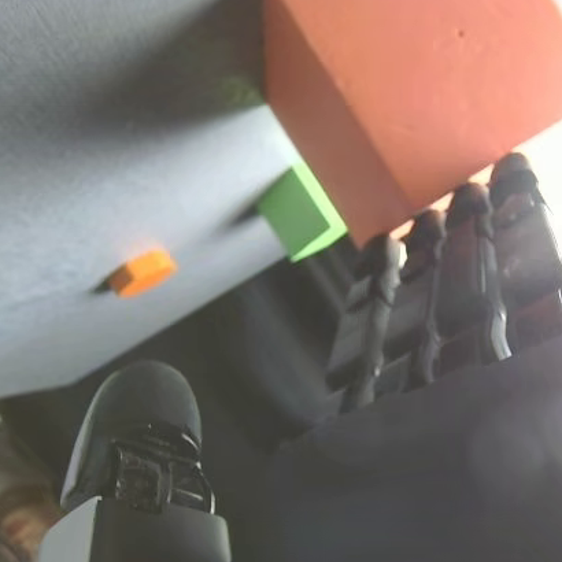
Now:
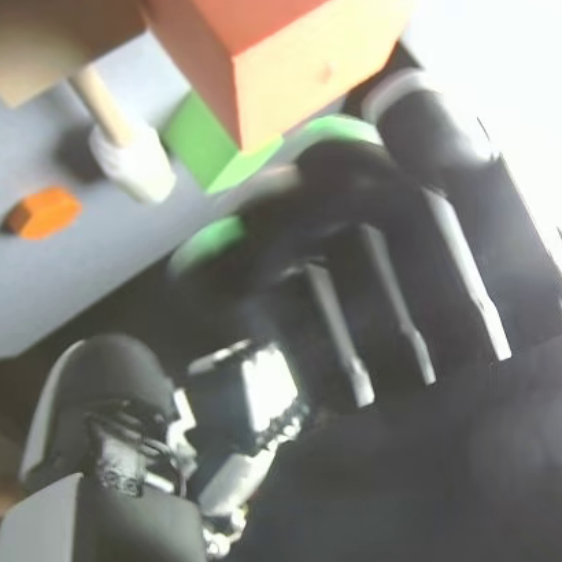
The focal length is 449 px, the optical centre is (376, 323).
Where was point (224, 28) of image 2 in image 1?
[409, 183]
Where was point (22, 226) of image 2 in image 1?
[123, 287]
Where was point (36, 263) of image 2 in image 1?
[117, 311]
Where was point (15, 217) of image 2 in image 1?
[117, 279]
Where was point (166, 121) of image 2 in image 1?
[263, 192]
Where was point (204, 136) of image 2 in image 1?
[298, 209]
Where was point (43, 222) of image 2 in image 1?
[141, 283]
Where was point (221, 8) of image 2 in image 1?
[407, 165]
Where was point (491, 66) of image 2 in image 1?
[561, 141]
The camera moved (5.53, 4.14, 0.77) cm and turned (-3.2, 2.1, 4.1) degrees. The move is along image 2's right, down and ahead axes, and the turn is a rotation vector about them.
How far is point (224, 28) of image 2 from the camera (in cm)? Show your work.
In image 1: (409, 183)
Lens distortion: small
With the camera's turn undone = (409, 183) rotated by (3.2, -2.1, -4.1) degrees = (382, 154)
Shift in x = 382 - 224 = 158 px
Pixels from centre = 382 - 376 = 6 px
Depth = (focal length * move right - pixels from centre * move ahead) / shift = (449 * 5.53 - 6 * 0.77) / 158 = (2482.97 - 4.62) / 158 = 2478.35 / 158 = 15.7 cm
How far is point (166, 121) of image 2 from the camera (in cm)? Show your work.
In image 1: (263, 192)
Lens distortion: small
With the camera's turn undone = (263, 192) rotated by (3.2, -2.1, -4.1) degrees = (233, 172)
Shift in x = 233 - 166 = 67 px
Pixels from centre = 233 - 376 = -143 px
Depth = (focal length * move right - pixels from centre * move ahead) / shift = (449 * 5.53 - (-143) * 0.77) / 67 = (2482.97 - (-110.11)) / 67 = 2593.08 / 67 = 38.7 cm
